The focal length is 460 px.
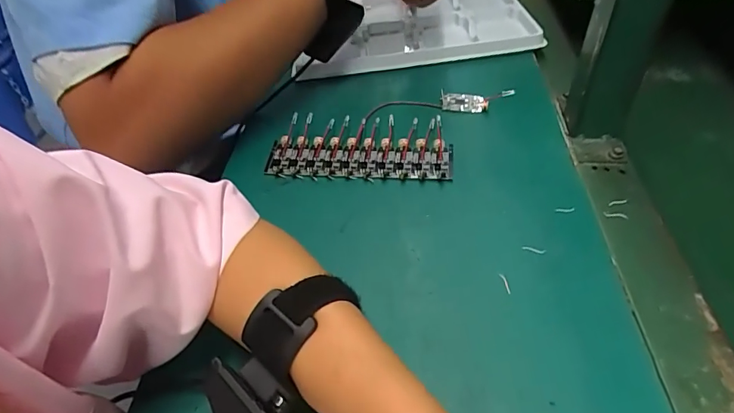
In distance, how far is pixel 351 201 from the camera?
0.38 m

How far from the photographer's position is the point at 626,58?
358 mm

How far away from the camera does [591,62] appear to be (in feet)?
1.21

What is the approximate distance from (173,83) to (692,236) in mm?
543

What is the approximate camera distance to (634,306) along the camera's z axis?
0.29 meters

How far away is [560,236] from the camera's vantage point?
332 mm

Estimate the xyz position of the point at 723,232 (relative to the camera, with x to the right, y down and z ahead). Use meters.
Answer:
(0.258, 0.019, 0.330)

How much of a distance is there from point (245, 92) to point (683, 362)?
465mm

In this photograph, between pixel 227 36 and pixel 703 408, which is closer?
pixel 703 408

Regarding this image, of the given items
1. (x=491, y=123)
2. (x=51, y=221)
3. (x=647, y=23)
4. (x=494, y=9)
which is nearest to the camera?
(x=51, y=221)

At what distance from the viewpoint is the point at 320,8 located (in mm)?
404

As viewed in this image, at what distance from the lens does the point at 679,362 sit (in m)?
0.27

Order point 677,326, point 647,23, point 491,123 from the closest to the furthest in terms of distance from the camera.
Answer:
point 677,326 → point 647,23 → point 491,123

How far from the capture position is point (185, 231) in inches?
9.39

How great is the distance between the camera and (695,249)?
328mm

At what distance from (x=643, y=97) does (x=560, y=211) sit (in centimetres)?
20.3

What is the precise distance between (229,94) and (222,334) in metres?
0.34

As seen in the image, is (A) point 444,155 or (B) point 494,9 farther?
(B) point 494,9

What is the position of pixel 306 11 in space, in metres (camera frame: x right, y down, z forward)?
(-0.054, -0.174, 0.405)

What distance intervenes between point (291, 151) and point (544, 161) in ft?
0.72

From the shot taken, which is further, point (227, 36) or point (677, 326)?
point (227, 36)

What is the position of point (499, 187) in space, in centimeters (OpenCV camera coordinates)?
(10.6, -1.5, 36.4)

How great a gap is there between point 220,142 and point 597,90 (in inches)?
17.13
